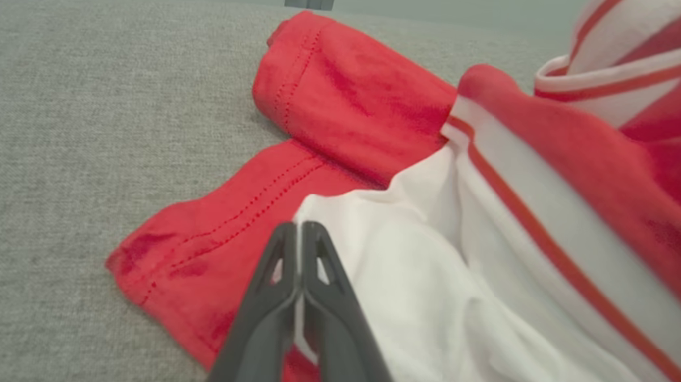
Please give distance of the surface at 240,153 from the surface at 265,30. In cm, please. Approximately 11.8 cm
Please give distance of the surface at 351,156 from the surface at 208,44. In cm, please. Approximately 11.5 cm
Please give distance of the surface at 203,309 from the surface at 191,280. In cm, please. Approximately 0.9 cm
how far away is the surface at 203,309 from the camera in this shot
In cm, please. Approximately 9.2 cm
